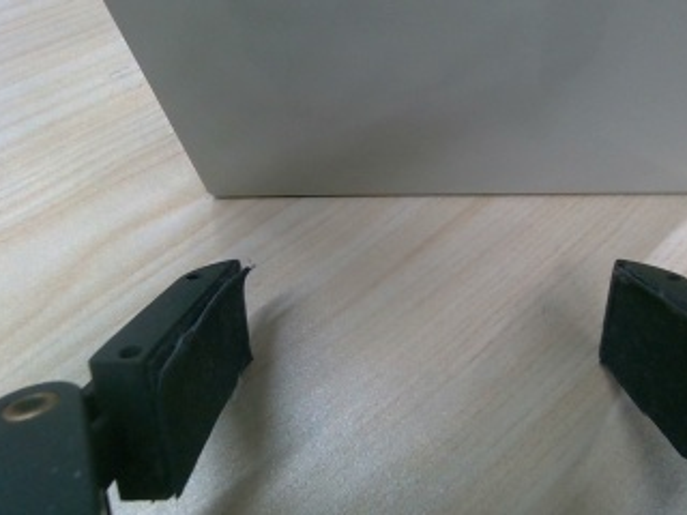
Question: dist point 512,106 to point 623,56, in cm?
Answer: Estimated: 2.4 cm.

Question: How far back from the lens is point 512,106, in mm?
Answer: Depth: 104 mm.

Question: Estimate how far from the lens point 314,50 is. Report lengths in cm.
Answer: It's 9.5 cm away.

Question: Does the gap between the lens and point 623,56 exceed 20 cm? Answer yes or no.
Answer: No

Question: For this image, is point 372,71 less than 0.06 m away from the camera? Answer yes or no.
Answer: No

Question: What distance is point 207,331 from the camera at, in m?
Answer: Around 0.076 m.

